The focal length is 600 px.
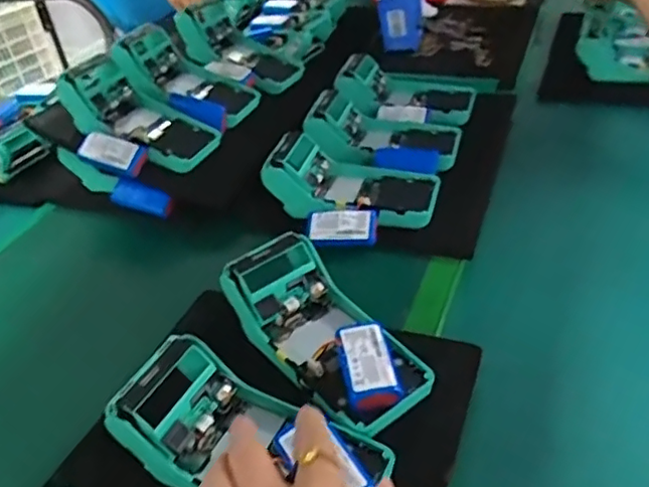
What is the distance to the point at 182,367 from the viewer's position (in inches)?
16.77

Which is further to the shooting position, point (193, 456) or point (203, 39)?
point (203, 39)

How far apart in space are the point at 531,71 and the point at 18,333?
2.999 ft

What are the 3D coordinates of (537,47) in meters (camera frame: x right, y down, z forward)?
(0.372, -0.341, 1.049)

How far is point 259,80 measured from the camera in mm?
778

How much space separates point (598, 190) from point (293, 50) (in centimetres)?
49.5

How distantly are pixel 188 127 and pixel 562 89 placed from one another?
68.3 centimetres

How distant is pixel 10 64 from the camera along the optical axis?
2.168m

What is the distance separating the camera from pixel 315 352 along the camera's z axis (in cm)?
43.4

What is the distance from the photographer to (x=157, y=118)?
26.91 inches

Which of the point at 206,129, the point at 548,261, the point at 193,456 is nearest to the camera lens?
the point at 193,456

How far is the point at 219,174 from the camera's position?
679mm

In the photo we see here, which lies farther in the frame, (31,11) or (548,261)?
(31,11)

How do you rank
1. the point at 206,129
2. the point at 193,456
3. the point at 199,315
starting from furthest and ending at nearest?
the point at 206,129 → the point at 199,315 → the point at 193,456

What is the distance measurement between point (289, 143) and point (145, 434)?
13.86 inches

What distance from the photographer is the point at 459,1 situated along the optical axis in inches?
46.97

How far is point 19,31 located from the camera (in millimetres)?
2132

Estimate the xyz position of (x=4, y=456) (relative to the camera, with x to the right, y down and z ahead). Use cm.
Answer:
(-31.1, 20.7, 58.4)

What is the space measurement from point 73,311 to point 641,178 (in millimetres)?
715

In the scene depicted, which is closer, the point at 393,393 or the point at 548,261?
the point at 393,393

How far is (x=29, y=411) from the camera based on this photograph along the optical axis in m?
0.601

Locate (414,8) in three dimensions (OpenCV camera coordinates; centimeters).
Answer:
(15.2, -39.8, 101.9)

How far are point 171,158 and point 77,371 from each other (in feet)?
0.797
